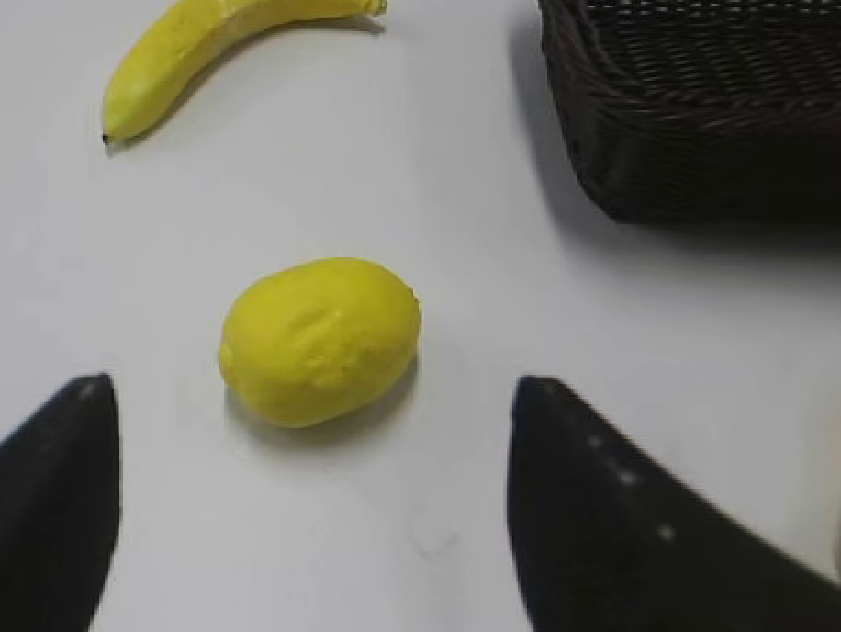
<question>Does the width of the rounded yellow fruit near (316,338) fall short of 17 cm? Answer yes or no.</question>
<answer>yes</answer>
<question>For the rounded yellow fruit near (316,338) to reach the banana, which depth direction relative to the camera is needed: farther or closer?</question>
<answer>farther</answer>
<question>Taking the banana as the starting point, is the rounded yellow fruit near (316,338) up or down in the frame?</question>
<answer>down</answer>
